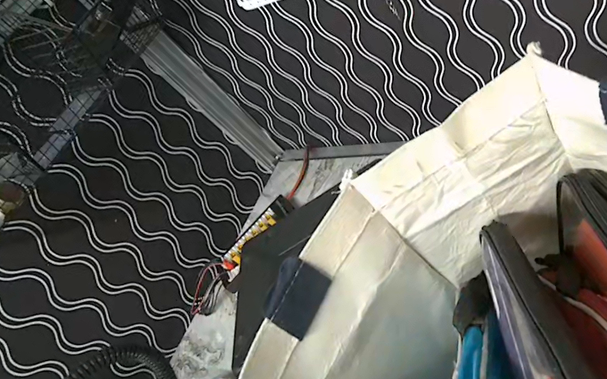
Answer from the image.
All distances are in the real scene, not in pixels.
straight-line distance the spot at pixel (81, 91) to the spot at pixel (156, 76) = 13.9 cm.
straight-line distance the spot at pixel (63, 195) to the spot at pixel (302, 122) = 34.0 cm.
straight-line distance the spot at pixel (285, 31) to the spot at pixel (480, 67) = 26.9 cm.
